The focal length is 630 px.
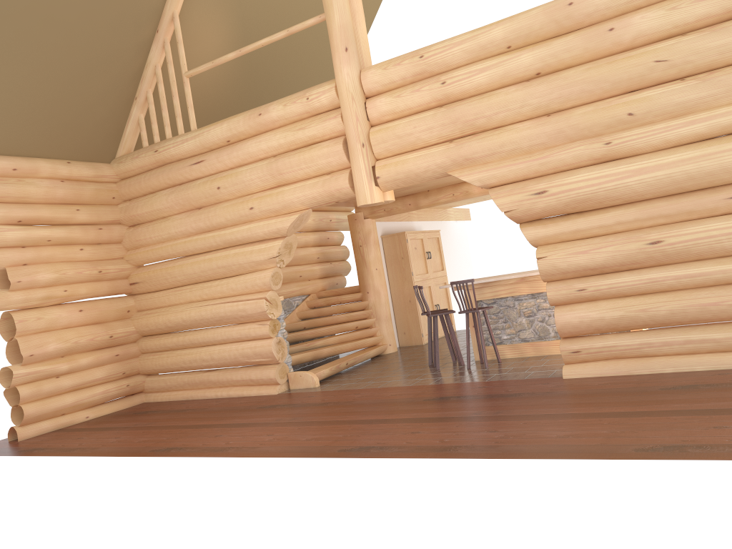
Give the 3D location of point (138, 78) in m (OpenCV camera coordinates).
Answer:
(-3.98, -3.42, 11.09)

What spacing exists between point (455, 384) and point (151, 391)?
19.7 ft

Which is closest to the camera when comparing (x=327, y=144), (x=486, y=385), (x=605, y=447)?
(x=605, y=447)

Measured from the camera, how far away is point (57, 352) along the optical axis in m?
10.2

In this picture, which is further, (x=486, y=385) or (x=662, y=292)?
(x=486, y=385)

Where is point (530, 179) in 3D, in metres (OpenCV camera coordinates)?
(2.04, -1.18, 7.87)

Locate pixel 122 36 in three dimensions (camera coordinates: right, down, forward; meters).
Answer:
(-3.99, -3.91, 10.40)

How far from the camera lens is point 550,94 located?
7553mm

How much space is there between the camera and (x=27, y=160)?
399 inches

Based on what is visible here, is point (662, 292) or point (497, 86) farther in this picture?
point (497, 86)

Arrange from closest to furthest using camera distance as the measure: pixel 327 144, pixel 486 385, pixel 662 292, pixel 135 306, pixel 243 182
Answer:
1. pixel 662 292
2. pixel 486 385
3. pixel 327 144
4. pixel 243 182
5. pixel 135 306

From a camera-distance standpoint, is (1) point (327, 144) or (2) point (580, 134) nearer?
(2) point (580, 134)

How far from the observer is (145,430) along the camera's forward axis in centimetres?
872

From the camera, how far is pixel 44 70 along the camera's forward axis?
9.69m

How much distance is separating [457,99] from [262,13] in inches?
237

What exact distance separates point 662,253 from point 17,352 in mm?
9436

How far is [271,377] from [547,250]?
188 inches

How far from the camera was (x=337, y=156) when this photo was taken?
9.12m

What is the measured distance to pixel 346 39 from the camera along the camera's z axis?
29.0ft

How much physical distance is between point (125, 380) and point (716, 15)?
10288 millimetres

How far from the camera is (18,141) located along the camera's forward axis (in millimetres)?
9977

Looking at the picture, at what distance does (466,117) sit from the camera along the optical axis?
8.10m

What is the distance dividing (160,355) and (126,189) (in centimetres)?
305
